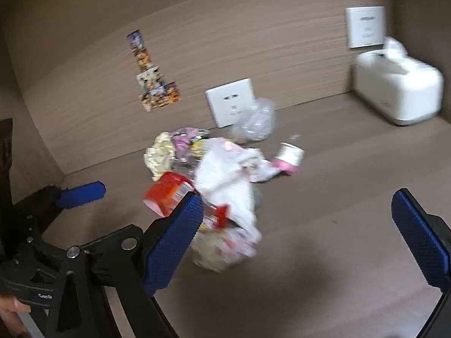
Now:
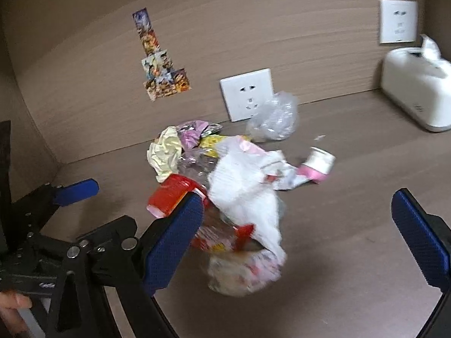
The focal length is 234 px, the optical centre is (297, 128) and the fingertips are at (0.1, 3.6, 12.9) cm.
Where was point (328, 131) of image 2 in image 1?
[303, 131]
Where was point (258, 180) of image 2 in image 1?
[236, 172]
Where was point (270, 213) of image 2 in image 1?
[245, 198]
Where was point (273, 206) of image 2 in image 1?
[248, 193]
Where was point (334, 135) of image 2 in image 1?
[309, 134]
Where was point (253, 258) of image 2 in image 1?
[229, 234]
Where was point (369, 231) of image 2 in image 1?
[335, 214]
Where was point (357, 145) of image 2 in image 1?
[329, 141]
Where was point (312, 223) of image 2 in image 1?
[284, 208]
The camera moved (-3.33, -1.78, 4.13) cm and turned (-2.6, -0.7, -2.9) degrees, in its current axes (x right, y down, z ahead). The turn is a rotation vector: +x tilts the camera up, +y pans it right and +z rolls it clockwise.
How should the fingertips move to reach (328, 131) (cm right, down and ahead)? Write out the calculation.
In image 1: (303, 131)
Lens distortion: small
Corrected for the turn = (303, 131) rotated by (2.6, 0.7, 2.9) degrees = (306, 121)
Disparity in x = 306 − 328 = -22 px
Pixels from centre = 306 − 297 = 9 px
Depth = (focal length × move right − pixels from centre × move ahead) / disparity = (234 × (-3.33) − 9 × 4.13) / (-22) = (-779.22 − 37.17) / (-22) = -816.39 / (-22) = 37.1 cm
Right of the camera = (x − centre x) × depth / focal length = (328 − 297) × 37.1 / 234 = 4.9 cm
Down from the camera = (y − centre y) × depth / focal length = (131 − 128) × 37.1 / 234 = 0.5 cm
From the fingertips = (right, down, depth) − fingertips = (4.9, 0.5, 37.1) − (0.1, 3.6, 12.9) = (4.8, -3.1, 24.2) cm
If I closed now, would that point be between the fingertips? no
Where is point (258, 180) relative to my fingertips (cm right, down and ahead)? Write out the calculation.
In image 1: (236, 172)
Lens distortion: small
Corrected for the turn = (236, 172) rotated by (2.6, 0.7, 2.9) degrees = (238, 158)
Disparity in y = 158 − 180 = -22 px
Pixels from centre = 158 − 128 = 30 px
Depth = (focal length × move down − pixels from centre × move ahead) / disparity = (234 × (-1.78) − 30 × 4.13) / (-22) = (-416.52 − 123.9) / (-22) = -540.42 / (-22) = 24.6 cm
Right of the camera ≈ -4.3 cm
Down from the camera ≈ 5.6 cm
From the fingertips = (right, down, depth) − fingertips = (-4.3, 5.6, 24.6) − (0.1, 3.6, 12.9) = (-4.4, 2.0, 11.7) cm
If I closed now, would that point be between the fingertips? no
